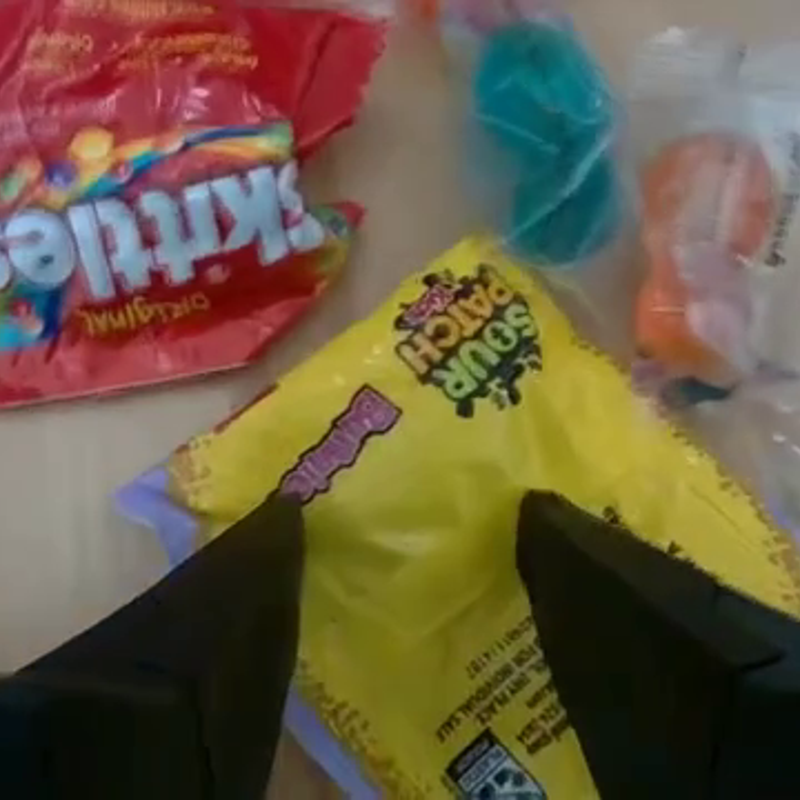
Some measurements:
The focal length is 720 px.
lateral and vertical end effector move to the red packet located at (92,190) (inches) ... left by 2, then up by 2
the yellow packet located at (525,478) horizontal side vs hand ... right
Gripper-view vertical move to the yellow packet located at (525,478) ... up
